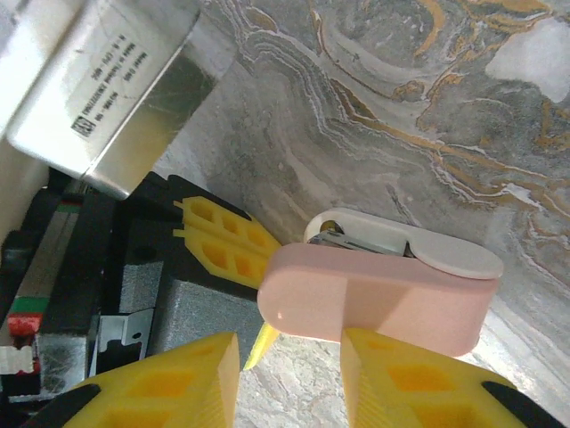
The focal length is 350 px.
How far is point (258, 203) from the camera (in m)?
0.155
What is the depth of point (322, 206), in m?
0.139
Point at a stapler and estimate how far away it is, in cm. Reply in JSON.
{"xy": [416, 285], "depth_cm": 9.1}
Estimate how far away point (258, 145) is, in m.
0.148
